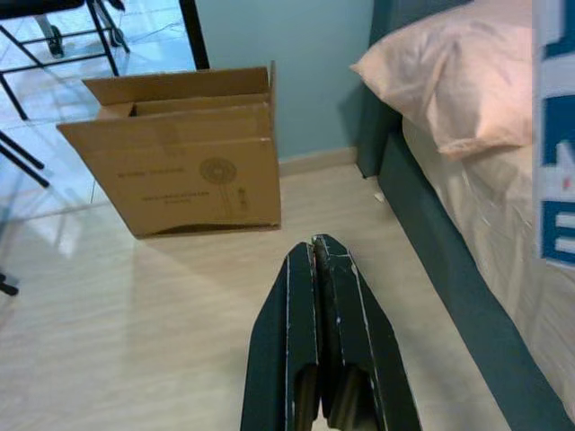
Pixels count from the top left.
Prompt: Quick one: depth of the surface at [322, 94]?
Response: 97.9 cm

Prompt: Camera-to-surface at [313, 360] range?
Response: 6.5 cm

Prompt: Which is closer to where the photo was taken from, the surface at [491, 119] or the surface at [225, 298]?
Response: the surface at [491, 119]

